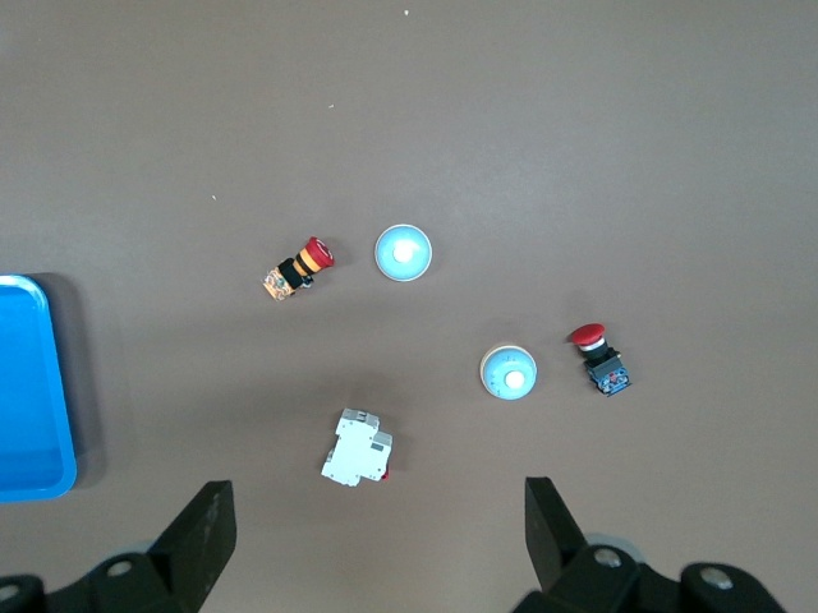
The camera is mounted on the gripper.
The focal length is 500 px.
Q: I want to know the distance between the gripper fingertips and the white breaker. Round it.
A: about 0.41 metres
